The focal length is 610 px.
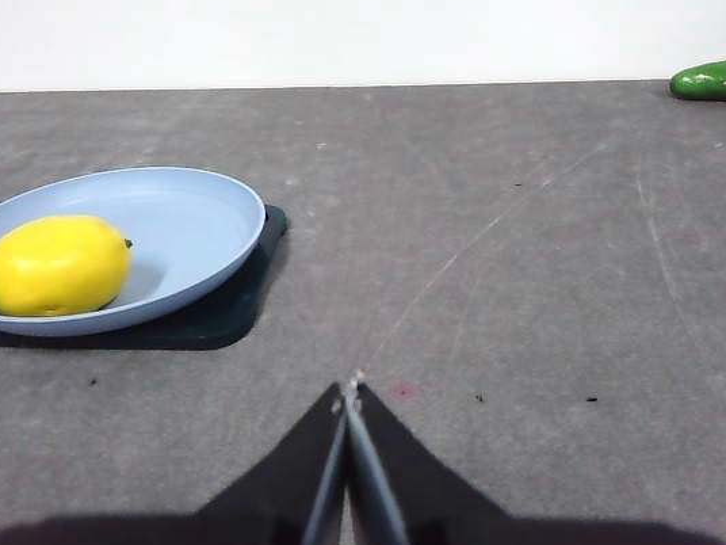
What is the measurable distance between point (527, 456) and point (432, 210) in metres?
0.23

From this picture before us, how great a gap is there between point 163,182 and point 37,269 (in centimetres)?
16.5

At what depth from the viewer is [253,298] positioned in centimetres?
35.6

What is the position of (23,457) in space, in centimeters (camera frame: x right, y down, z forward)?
(-15.2, 8.3, 27.0)

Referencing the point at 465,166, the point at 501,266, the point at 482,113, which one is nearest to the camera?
the point at 501,266

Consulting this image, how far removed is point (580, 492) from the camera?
24.7cm

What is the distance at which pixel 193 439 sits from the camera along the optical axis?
0.905ft

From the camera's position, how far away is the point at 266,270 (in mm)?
384

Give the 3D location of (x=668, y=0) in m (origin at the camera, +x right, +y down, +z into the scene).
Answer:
(0.328, -0.293, 0.672)

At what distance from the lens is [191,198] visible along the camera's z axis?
449 mm

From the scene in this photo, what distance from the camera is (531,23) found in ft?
2.27

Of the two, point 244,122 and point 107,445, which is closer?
point 107,445

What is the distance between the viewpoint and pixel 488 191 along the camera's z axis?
480 millimetres

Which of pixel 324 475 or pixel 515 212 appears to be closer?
pixel 324 475

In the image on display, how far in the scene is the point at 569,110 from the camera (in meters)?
0.63

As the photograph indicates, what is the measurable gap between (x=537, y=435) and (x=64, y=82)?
72.5cm

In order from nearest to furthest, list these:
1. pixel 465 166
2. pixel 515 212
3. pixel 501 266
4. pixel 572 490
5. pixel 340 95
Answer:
pixel 572 490, pixel 501 266, pixel 515 212, pixel 465 166, pixel 340 95

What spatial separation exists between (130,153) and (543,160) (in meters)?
0.38

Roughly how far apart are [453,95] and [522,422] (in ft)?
1.61

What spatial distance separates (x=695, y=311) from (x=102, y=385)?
32.0 centimetres

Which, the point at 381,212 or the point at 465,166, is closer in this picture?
the point at 381,212

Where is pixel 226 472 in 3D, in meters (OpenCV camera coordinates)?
(-0.058, 0.086, 0.260)

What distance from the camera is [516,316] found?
344 millimetres
